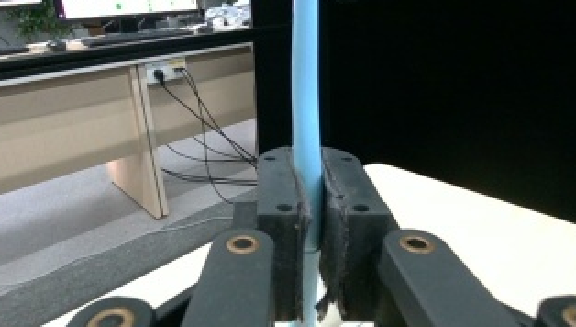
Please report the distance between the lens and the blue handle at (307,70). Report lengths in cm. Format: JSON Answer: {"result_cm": 9.6}
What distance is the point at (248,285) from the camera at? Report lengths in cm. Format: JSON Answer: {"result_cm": 6.1}
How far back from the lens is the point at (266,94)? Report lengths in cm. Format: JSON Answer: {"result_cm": 145.0}
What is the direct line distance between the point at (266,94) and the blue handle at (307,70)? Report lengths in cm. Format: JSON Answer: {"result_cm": 137.6}
